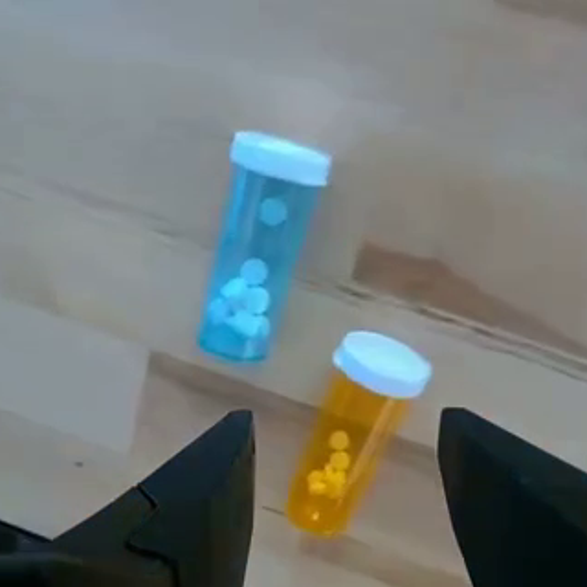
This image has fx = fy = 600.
If the yellow bottle at (384, 373) were picked up and set down at the blue bottle at (281, 167), it would have traveled across the image to the left.
The way the blue bottle at (281, 167) must go, vertically in the frame, to land at the yellow bottle at (384, 373) is down.
